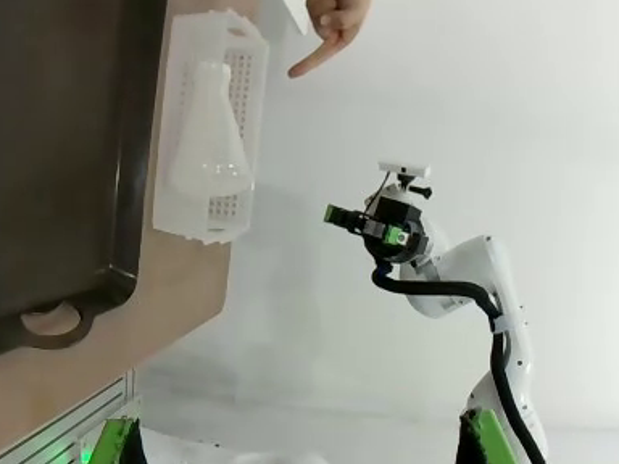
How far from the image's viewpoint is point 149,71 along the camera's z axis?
23.43 inches

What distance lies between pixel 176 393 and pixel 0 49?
1482mm

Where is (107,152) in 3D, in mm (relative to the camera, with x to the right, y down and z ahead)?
(-204, -82, 563)

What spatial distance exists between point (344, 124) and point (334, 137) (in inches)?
1.77

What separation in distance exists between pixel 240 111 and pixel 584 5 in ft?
4.00

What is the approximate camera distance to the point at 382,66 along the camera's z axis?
5.157ft

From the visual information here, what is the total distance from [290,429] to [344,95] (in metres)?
0.99

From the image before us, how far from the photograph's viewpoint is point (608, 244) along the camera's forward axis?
1.57 m

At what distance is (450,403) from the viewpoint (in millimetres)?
1661

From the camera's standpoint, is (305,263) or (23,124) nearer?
(23,124)

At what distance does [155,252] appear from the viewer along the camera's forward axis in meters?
0.71

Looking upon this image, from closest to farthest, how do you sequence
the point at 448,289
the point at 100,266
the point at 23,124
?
the point at 23,124 → the point at 100,266 → the point at 448,289

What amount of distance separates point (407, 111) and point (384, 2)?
31.9cm

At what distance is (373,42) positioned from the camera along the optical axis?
1564 mm

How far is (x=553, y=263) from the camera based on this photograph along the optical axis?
1.59 metres

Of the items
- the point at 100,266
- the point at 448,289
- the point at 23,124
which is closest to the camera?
the point at 23,124

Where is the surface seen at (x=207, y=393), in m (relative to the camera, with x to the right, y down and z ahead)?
(-0.308, 0.490, 1.702)

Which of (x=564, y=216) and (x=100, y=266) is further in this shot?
(x=564, y=216)

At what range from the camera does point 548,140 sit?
1559 mm

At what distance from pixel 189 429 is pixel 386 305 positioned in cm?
71.6

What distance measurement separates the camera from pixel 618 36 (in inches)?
59.24

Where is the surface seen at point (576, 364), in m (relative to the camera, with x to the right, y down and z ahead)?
(0.811, 0.395, 1.612)

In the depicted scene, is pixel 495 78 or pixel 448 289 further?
pixel 495 78
